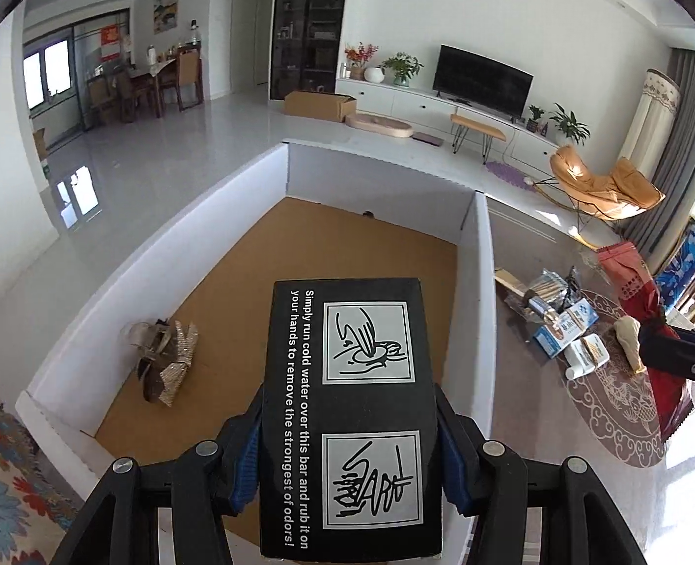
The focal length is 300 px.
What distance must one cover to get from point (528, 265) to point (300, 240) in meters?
0.379

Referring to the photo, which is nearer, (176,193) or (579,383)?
(579,383)

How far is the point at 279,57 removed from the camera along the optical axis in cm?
262.2

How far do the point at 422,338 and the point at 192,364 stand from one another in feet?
0.813

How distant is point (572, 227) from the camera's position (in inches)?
67.74

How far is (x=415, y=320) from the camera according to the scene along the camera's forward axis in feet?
0.349

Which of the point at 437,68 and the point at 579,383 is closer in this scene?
the point at 579,383

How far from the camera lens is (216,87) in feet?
11.031

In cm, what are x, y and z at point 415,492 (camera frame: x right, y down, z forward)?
(2.0, 6.1, 7.2)

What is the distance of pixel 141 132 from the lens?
2.574m

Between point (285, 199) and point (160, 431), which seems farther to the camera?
point (285, 199)

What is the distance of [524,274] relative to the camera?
0.434m

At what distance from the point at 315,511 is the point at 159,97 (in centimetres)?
440.6

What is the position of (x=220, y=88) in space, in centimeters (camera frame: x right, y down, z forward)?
(-179.7, -285.8, 344.1)

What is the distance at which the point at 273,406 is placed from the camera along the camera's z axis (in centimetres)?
8.9

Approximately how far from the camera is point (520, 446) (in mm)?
239

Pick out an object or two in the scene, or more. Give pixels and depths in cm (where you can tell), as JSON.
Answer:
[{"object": "silver-brown bow", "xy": [163, 364], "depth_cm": 22.4}, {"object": "black printed box", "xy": [355, 388], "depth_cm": 9.2}, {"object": "white container", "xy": [475, 286]}, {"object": "red packet", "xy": [634, 290]}]

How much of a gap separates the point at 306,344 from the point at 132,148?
3.343 m
